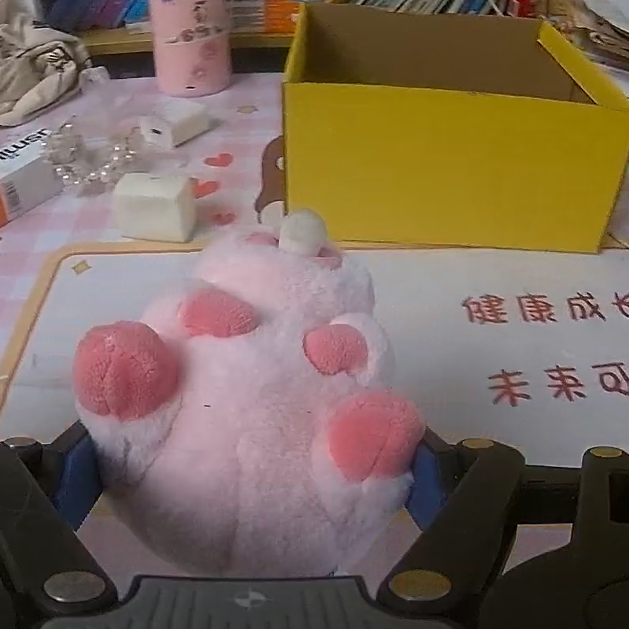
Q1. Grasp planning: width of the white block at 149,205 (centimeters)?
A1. around 5.9 cm

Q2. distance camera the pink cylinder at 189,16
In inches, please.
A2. around 22.3 in

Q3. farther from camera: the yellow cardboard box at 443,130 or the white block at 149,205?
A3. the white block

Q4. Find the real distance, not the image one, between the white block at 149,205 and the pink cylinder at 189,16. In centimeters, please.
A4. around 27.1 cm

